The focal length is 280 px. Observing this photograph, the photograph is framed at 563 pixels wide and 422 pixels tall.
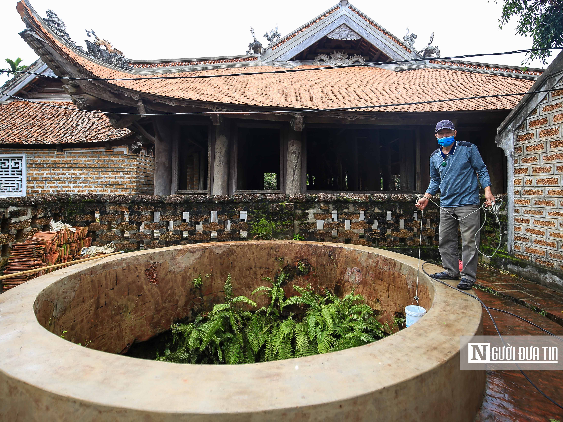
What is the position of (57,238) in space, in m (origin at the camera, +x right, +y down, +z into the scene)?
(-2.88, 0.35, 3.77)

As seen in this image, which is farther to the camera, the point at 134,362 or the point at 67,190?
the point at 67,190

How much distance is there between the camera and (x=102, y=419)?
2.90 feet

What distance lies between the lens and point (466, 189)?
253 centimetres

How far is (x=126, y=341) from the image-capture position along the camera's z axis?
2.79 metres

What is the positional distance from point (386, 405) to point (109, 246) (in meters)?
4.53

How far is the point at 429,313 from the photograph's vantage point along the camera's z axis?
1.56m

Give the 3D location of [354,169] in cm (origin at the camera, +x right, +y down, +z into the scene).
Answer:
(269, -154, 1020)

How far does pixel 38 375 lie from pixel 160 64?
11.1 meters

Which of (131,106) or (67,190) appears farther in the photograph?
(67,190)

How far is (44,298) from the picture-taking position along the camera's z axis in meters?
1.95

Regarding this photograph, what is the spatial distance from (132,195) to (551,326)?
523 cm

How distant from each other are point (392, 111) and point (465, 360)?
614cm

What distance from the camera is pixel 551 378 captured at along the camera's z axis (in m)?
1.62

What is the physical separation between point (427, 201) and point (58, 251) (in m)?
4.45

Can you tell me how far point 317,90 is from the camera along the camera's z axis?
791 centimetres

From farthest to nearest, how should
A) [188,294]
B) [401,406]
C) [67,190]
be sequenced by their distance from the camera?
[67,190] → [188,294] → [401,406]

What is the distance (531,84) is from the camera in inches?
311

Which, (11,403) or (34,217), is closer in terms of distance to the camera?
(11,403)

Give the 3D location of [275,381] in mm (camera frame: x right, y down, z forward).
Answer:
(-20, 589, 975)

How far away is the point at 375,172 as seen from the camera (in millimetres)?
10428

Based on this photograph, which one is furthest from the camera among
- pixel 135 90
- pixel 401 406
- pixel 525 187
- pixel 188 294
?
pixel 135 90

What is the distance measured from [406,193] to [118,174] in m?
10.1
